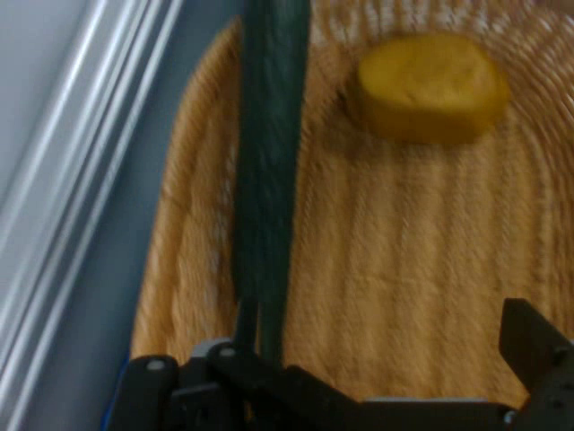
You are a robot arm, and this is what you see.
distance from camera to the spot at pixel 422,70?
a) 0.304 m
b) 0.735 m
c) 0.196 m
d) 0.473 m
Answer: a
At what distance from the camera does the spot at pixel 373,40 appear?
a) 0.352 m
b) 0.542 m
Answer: a
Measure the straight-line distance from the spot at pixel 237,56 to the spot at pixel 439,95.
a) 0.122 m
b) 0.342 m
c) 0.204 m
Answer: a
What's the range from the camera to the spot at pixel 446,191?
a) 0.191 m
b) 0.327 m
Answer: b
